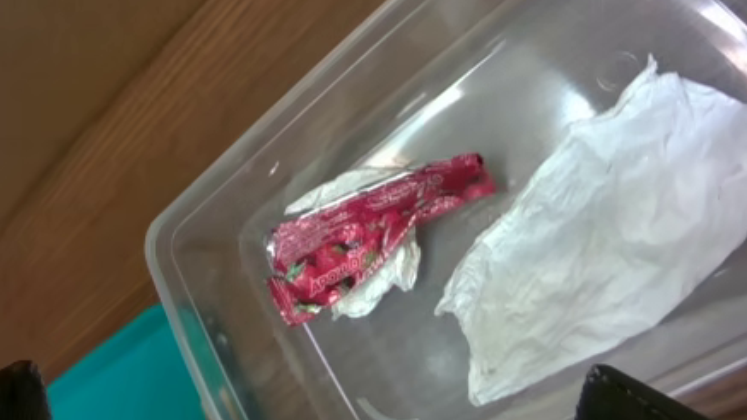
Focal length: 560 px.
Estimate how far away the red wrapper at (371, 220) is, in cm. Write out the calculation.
Physical size: about 13.5 cm
Endpoints: (271, 288), (473, 153)
Size in the image = sqrt((473 - 271)^2 + (288 - 153)^2) = 243 px
Depth = focal length * physical size / size in the image = 560 * 13.5 / 243 = 31.1 cm
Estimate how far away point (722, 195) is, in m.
0.249
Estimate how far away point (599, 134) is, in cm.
28.4
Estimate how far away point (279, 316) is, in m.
0.389
